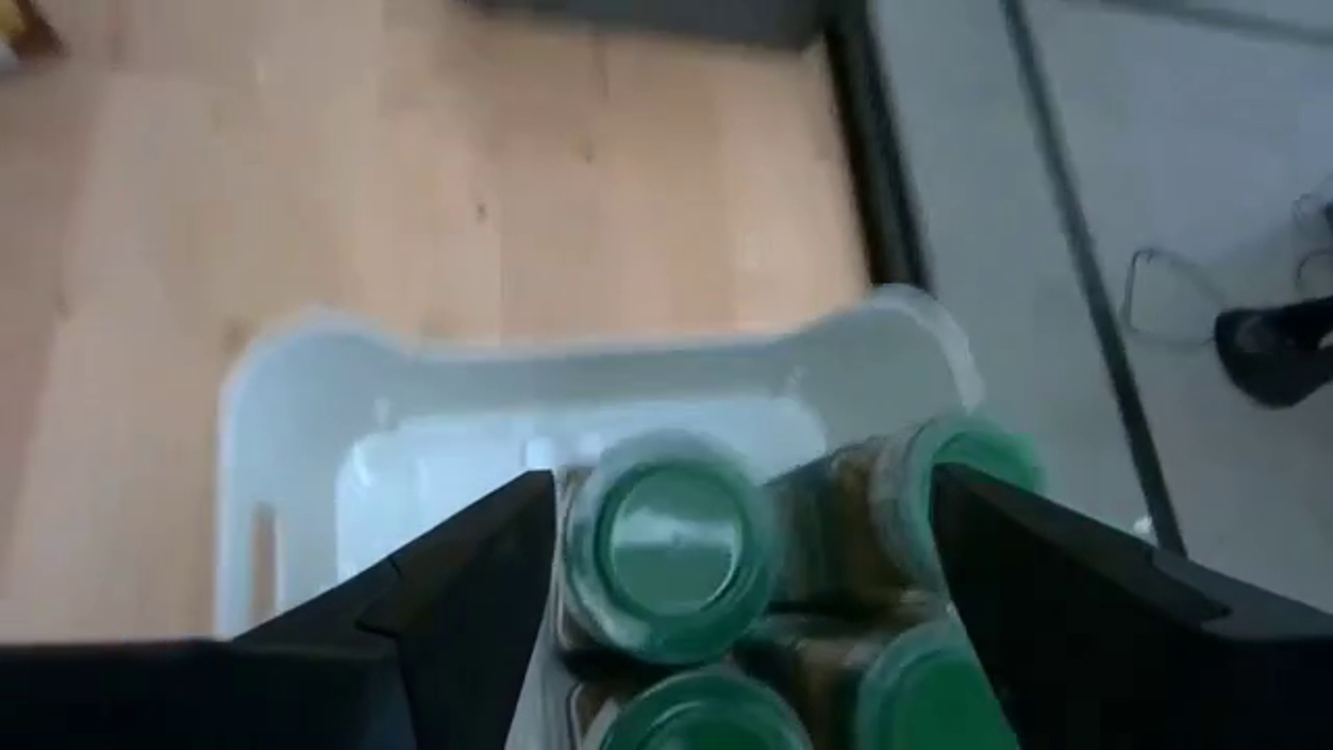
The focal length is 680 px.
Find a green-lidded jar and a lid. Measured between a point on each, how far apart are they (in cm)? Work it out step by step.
Green-lidded jar: at (669, 534), depth ≈ 13.7 cm
Lid: at (705, 709), depth ≈ 12.8 cm
Offset across the image ≈ 3.2 cm
Depth offset = 13.7 - 12.8 = 0.9 cm
Total distance = sqrt(offset across the image^2 + depth offset^2) = sqrt(3.2^2 + 0.9^2) = 3.3 cm
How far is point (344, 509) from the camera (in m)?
0.22
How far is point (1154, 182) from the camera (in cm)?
177.4
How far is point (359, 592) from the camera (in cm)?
6.5
